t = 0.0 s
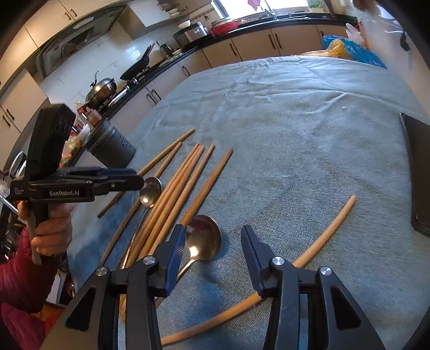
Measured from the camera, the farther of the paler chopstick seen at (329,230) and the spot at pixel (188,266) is the spot at pixel (188,266).
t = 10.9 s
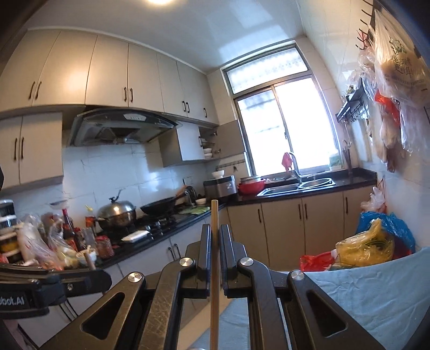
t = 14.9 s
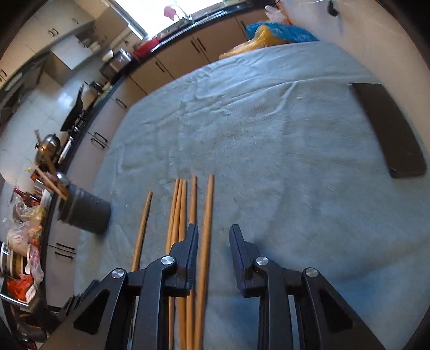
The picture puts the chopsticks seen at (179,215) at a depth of 199mm.
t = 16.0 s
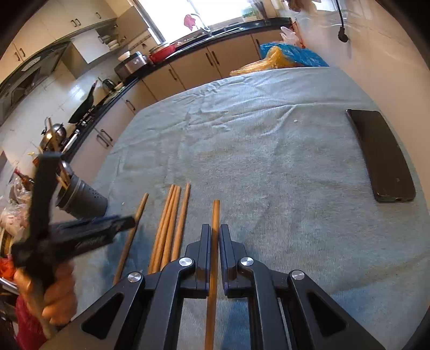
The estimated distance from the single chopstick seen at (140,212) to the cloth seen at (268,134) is 232mm.
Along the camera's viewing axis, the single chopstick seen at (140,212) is 243mm out.
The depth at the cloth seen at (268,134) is 227mm.
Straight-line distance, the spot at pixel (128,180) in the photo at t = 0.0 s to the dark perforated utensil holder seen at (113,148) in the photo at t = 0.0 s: 160mm.
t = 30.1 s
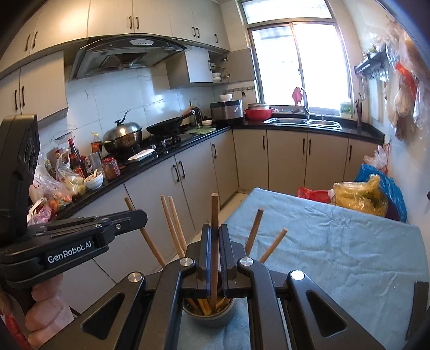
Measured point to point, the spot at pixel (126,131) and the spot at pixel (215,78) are 1351mm apart.
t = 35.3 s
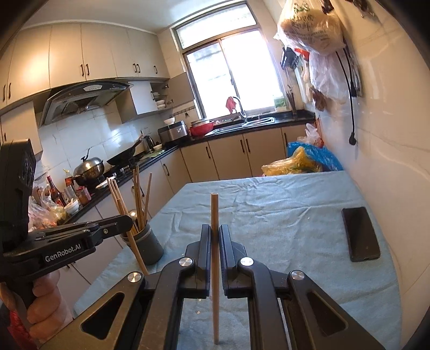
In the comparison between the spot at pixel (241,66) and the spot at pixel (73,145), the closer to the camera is the spot at pixel (73,145).
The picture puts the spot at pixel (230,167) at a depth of 1710mm.
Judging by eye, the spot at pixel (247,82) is 1763mm from the camera.
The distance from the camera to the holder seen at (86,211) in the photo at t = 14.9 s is 232mm.
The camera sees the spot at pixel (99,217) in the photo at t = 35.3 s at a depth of 901mm.
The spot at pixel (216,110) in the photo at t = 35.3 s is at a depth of 2122mm.
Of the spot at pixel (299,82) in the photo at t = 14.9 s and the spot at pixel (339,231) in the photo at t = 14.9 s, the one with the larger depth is the spot at pixel (299,82) in the photo at t = 14.9 s.
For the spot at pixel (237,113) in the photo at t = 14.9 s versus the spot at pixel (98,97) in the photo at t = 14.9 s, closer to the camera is the spot at pixel (237,113) in the photo at t = 14.9 s.
